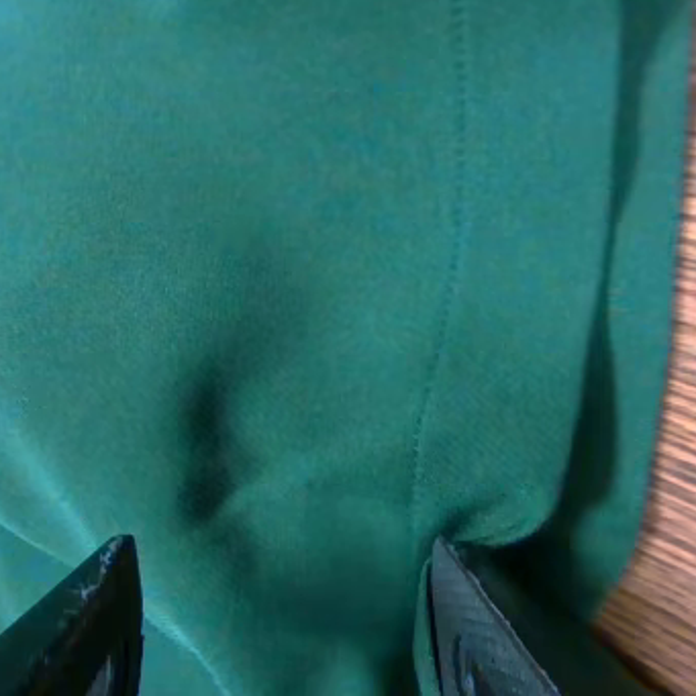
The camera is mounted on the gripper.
Which way is the green cloth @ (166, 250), left or right of the gripper jaws?
Answer: left
How far does the hand have to reach forward to get level with the green cloth? No need to be exact.
Answer: ~4cm
